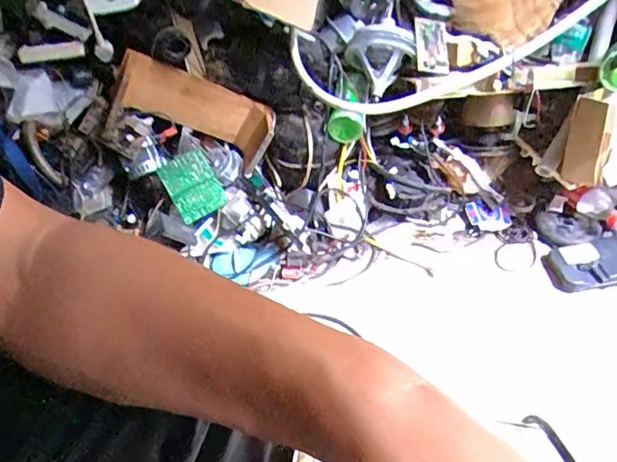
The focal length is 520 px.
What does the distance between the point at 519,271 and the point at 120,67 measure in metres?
0.87

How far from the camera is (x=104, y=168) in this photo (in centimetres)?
104.8

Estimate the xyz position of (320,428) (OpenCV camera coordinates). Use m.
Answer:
(0.004, 0.073, 0.194)

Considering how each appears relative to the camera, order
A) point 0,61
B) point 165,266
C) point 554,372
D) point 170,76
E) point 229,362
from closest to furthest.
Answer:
point 229,362 < point 165,266 < point 0,61 < point 170,76 < point 554,372

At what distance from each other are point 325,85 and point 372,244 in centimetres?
33.8

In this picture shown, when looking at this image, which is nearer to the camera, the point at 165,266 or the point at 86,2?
the point at 165,266

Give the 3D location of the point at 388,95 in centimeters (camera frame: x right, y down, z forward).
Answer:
(15.4, -26.0, 100.5)

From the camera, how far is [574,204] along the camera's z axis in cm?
107.6

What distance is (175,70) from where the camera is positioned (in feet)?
3.24

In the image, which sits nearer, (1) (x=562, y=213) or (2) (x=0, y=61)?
(2) (x=0, y=61)

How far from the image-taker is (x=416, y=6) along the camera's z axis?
1.01 metres

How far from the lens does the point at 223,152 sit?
3.543ft

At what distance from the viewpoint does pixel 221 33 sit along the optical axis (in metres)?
1.03

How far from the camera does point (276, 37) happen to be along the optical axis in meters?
1.00

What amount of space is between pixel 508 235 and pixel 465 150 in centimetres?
20.1

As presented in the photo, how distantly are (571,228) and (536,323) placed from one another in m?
0.21

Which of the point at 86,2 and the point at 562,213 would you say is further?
the point at 562,213

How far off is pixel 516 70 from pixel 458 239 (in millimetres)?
367

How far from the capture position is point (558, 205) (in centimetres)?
109.5

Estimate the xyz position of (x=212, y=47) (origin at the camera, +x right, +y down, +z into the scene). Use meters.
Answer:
(-0.193, -0.367, 1.045)

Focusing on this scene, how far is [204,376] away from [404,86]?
33.81 inches

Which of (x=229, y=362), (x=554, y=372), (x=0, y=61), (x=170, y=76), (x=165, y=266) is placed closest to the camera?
(x=229, y=362)

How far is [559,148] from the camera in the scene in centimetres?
100.7
